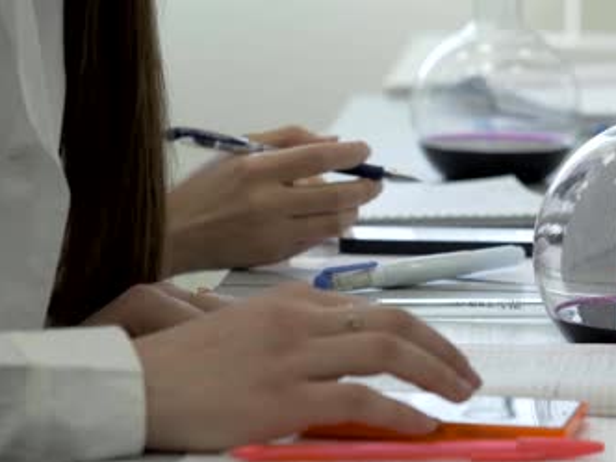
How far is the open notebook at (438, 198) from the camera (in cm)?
207.1
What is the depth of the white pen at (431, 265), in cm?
180.4
